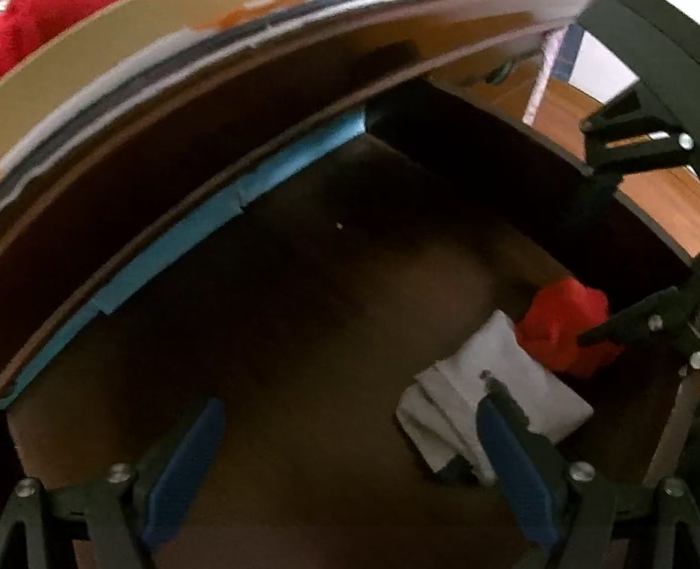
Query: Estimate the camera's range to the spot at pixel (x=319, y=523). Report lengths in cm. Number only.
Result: 15.9
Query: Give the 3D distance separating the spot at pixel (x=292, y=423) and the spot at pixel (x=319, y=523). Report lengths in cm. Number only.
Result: 5.7
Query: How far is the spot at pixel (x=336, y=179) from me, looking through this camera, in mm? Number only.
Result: 271
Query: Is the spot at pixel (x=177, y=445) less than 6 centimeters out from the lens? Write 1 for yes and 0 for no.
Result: 0
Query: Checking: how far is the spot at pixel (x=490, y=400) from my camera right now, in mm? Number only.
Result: 103
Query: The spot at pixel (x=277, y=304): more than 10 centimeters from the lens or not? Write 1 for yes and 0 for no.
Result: 1
